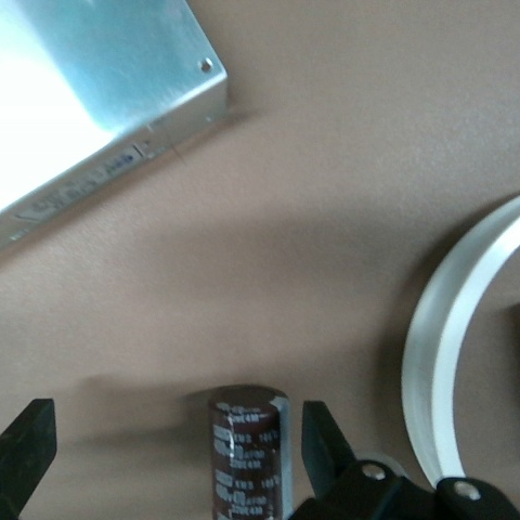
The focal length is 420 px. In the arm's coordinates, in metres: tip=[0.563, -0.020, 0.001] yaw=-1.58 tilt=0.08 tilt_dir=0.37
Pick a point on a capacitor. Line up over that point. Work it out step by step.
Capacitor: pixel (246, 451)
Spot straight below the gripper: (180, 416)
Offset right in the picture ≈ 0.025 m
Offset up in the picture ≈ -0.001 m
Picture right, in the arm's axes = (cos(yaw), sin(yaw)) = (cos(-1.58), sin(-1.58)) = (-0.009, -1.000)
Picture up, in the arm's axes = (-sin(yaw), cos(yaw)) = (1.000, -0.009)
Move = offset right * picture right + offset up * picture up = 0.025 * (-0.009, -1.000) + (-0.001) * (1.000, -0.009) = (-0.001, -0.025) m
Goal = tip + move = (0.563, -0.020) + (-0.001, -0.025) = (0.562, -0.045) m
Distance to move = sqrt((-0.001)^2 + (-0.025)^2) = 0.025 m
Already lined up (within 0.02 m)? 0.025 >= 0.02, so no
